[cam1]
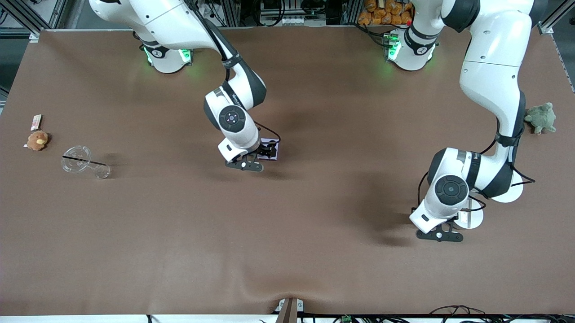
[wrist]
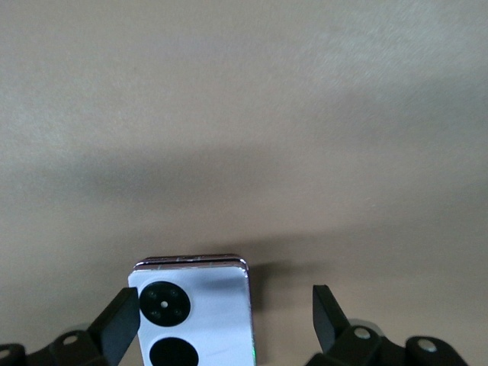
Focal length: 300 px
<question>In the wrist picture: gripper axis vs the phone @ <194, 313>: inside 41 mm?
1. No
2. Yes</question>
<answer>2</answer>
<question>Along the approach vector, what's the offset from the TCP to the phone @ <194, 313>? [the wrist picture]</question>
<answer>10 mm</answer>
